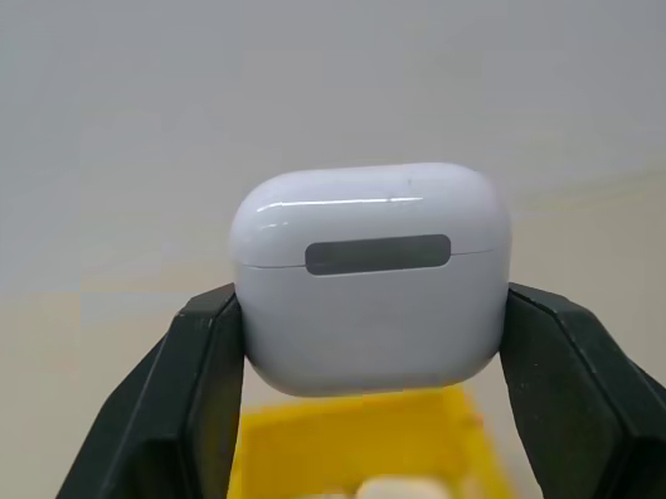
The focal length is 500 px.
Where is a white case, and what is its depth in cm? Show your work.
Pixel: (374, 269)
Edges: (235, 289), (508, 269)
Apparent size = sqrt((508 - 235)^2 + (289 - 269)^2) = 274 px
Real size ≈ 4.8 cm
Depth = focal length * real size / apparent size = 500 * 4.8 / 274 = 8.8 cm
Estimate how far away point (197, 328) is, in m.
0.077
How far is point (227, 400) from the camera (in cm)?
8.0
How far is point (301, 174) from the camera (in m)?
0.089
